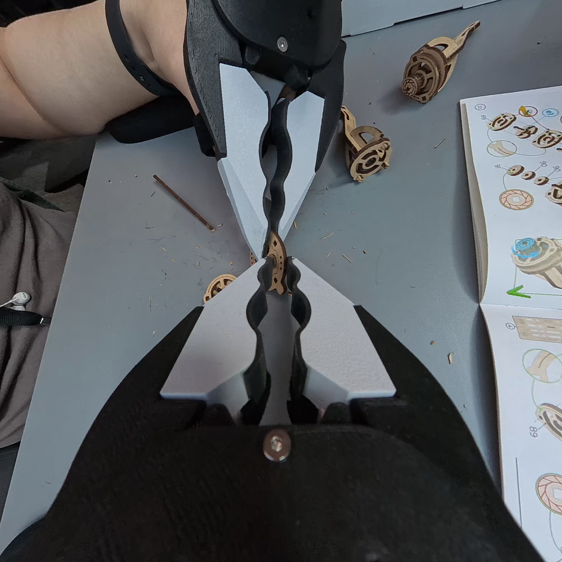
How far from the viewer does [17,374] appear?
10.18 inches

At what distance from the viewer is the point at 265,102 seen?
4.97 inches

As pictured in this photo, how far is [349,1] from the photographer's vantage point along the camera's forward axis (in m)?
0.204

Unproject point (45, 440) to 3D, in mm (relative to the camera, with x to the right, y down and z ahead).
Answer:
(-179, 121, 179)

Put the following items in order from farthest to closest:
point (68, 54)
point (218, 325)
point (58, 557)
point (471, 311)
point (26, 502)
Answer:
point (68, 54) > point (26, 502) > point (471, 311) > point (218, 325) > point (58, 557)

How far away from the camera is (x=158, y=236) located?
0.702 feet

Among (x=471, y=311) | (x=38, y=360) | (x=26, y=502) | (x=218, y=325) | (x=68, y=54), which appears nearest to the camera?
(x=218, y=325)

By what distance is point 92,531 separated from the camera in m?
0.040

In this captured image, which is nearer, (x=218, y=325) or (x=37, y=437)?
(x=218, y=325)

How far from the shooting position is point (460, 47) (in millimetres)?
167

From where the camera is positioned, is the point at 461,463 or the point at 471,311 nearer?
the point at 461,463

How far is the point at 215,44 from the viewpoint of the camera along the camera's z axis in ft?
0.362

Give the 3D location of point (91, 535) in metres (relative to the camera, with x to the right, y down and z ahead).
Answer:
(-0.031, 0.042, 0.039)

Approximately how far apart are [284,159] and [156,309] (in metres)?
0.149

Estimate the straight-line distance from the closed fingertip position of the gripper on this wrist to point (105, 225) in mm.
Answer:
198

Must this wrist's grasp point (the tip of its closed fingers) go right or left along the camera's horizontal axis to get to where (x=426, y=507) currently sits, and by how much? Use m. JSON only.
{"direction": "right", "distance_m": 0.027}

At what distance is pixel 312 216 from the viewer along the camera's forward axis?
178 millimetres

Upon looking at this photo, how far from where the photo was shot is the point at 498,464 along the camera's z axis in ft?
0.363

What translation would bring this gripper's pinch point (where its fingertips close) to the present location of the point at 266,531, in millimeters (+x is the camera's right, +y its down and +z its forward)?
(-1, 55, -114)

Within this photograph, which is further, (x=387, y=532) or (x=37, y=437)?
(x=37, y=437)

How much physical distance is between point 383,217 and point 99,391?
9.69 inches

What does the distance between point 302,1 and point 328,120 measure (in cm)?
5.3

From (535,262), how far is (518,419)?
77 mm

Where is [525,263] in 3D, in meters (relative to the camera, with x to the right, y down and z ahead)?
(0.126, -0.009, 0.122)

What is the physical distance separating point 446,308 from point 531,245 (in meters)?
0.050

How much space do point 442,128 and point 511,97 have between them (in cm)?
4.5

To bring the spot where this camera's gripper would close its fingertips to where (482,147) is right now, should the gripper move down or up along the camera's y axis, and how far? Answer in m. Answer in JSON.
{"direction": "up", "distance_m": 0.073}
